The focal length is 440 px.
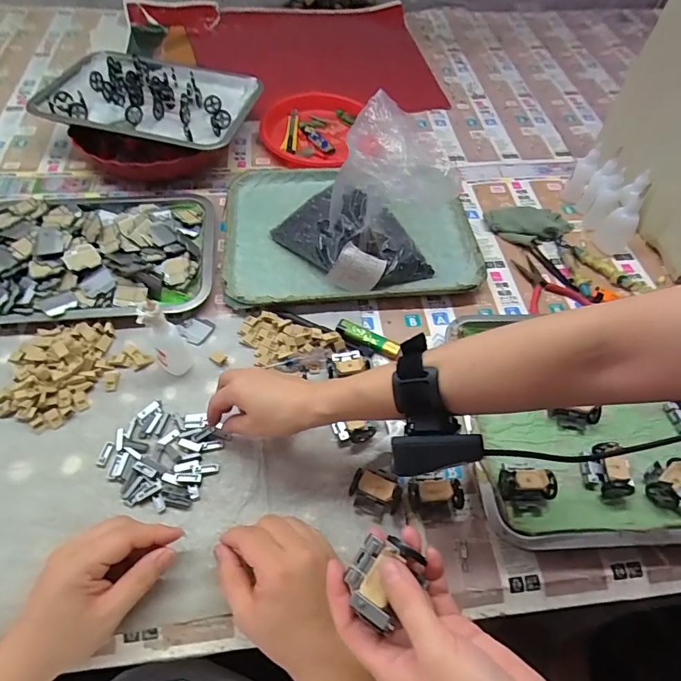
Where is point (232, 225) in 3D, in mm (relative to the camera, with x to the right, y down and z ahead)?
(-154, -163, 624)

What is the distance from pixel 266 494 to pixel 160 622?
130 millimetres

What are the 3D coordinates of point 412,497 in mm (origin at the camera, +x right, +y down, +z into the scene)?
(67, 147, 408)

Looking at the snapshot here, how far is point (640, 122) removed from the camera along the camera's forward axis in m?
0.58

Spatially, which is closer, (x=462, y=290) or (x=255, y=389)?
(x=255, y=389)

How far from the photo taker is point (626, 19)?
1.09 m

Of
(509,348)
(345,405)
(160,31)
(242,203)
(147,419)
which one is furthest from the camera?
(160,31)

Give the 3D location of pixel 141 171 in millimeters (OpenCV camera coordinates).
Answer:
(-302, -255, 665)

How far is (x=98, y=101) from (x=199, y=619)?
733 millimetres

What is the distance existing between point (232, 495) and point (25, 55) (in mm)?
1030

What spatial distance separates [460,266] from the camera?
0.61 m

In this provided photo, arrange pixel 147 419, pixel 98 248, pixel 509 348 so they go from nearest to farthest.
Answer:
pixel 509 348 < pixel 147 419 < pixel 98 248

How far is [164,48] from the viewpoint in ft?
3.04

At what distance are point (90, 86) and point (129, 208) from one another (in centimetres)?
25.3

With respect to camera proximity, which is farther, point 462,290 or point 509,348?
point 462,290

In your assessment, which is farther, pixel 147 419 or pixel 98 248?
pixel 98 248

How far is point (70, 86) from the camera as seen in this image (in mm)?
693

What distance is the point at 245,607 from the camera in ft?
1.08

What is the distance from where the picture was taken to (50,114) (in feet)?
2.17

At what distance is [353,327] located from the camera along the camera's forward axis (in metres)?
0.53

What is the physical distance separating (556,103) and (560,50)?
9.97 inches

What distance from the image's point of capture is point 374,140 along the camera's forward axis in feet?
1.51

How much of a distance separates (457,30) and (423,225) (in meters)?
0.71
